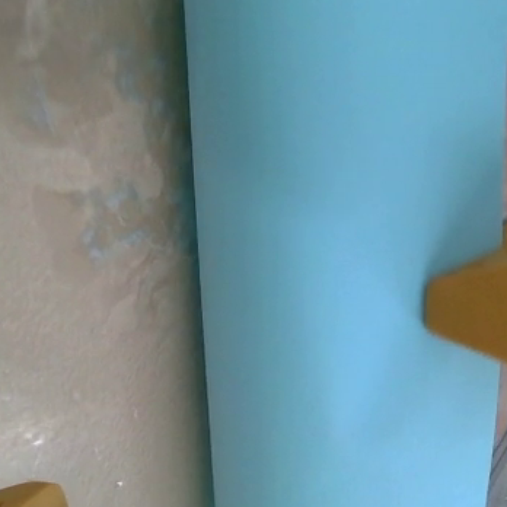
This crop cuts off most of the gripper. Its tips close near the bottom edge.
(1) How much farther forward along the gripper's axis is the blue paper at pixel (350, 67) than the fingertips? (in mm)
Solution: 69
(2) From the wrist cam's point of view, where is the blue paper relative to the gripper's aim, horizontally and vertically? (in mm) Count right and up as positive.
Solution: 9, 62
